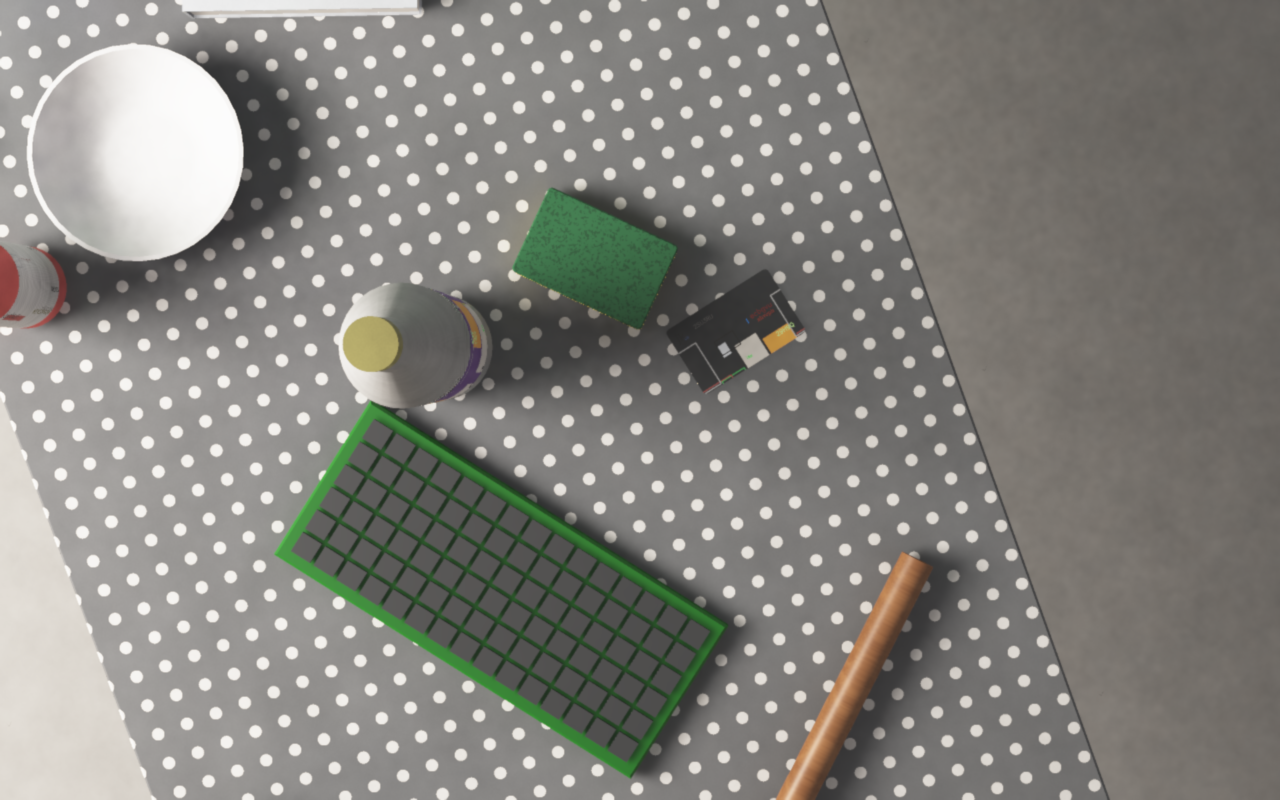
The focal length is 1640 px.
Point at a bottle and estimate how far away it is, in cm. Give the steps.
Pixel: (413, 346)
Endpoints: (415, 284), (415, 406)
Apparent size = 406 - 284 = 122 px
Actual size: about 7.3 cm
Depth = focal length * actual size / apparent size = 1640 * 7.3 / 122 = 98.1 cm
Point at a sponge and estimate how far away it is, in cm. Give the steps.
Pixel: (594, 258)
Endpoints: (530, 228), (659, 288)
Apparent size = sqrt((659 - 530)^2 + (288 - 228)^2) = 142 px
Actual size: about 10.0 cm
Depth = focal length * actual size / apparent size = 1640 * 10.0 / 142 = 115.5 cm
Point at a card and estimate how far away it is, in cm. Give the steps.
Pixel: (735, 331)
Endpoints: (685, 363), (785, 300)
Apparent size = sqrt((785 - 685)^2 + (363 - 300)^2) = 118 px
Actual size: about 8.4 cm
Depth = focal length * actual size / apparent size = 1640 * 8.4 / 118 = 116.7 cm
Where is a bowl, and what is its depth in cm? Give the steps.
Pixel: (135, 152)
Endpoints: (58, 76), (211, 228)
Apparent size = sqrt((211 - 58)^2 + (228 - 76)^2) = 216 px
Actual size: about 14.7 cm
Depth = focal length * actual size / apparent size = 1640 * 14.7 / 216 = 111.6 cm
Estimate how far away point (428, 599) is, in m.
1.16
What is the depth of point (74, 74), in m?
1.14
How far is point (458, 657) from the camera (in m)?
1.17
